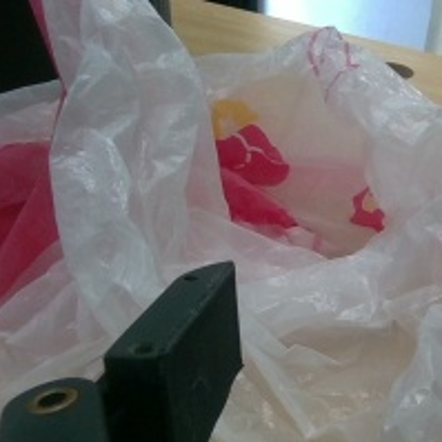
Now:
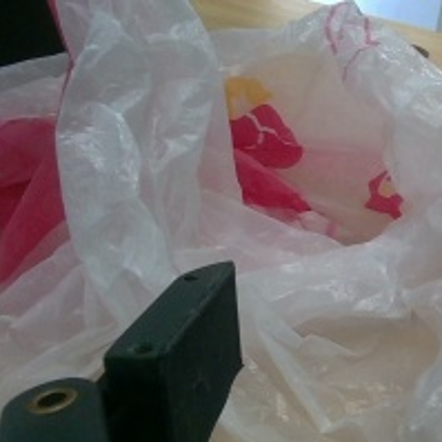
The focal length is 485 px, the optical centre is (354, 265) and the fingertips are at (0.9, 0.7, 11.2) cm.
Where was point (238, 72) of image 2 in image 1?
[225, 95]
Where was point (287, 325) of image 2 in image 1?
[273, 336]
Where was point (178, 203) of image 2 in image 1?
[167, 221]
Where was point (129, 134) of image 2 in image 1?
[118, 157]
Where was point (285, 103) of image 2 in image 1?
[271, 123]
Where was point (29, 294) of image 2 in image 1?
[24, 310]
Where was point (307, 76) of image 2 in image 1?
[291, 98]
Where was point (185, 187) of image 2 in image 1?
[173, 206]
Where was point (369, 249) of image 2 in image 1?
[352, 262]
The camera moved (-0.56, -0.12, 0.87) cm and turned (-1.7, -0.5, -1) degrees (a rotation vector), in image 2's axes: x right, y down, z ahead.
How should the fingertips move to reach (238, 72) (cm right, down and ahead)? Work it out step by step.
Same point in image 1: (225, 95)
Lens distortion: small
Corrected for the turn = (225, 95) rotated by (1.7, 0.5, 1) degrees = (231, 77)
Shift in x = 231 − 238 = -7 px, too small to triangulate
Estimated depth ≈ 24.7 cm
Right of the camera = (x − centre x) × depth ÷ focal length = (238 − 354) × 24.7 ÷ 485 = -5.9 cm
Down from the camera = (y − centre y) × depth ÷ focal length = (72 − 265) × 24.7 ÷ 485 = -9.8 cm
Offset = (right, down, depth) − fingertips = (-5.9, -9.8, 24.7) − (0.9, 0.7, 11.2) = (-6.8, -10.5, 13.5) cm
Would closing now pinch that exact spot? no
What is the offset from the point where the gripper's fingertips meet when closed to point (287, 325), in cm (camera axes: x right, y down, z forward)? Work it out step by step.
Same point in image 1: (273, 336)
Lens distortion: small, but the parallax is too slight for a reliable depth
Estimated depth ≈ 18.3 cm
Right of the camera = (x − centre x) × depth ÷ focal length = (287 − 354) × 18.3 ÷ 485 = -2.5 cm
Down from the camera = (y − centre y) × depth ÷ focal length = (325 − 265) × 18.3 ÷ 485 = 2.3 cm
Offset = (right, down, depth) − fingertips = (-2.5, 2.3, 18.3) − (0.9, 0.7, 11.2) = (-3.4, 1.6, 7.1) cm
Would closing now pinch that exact spot? no
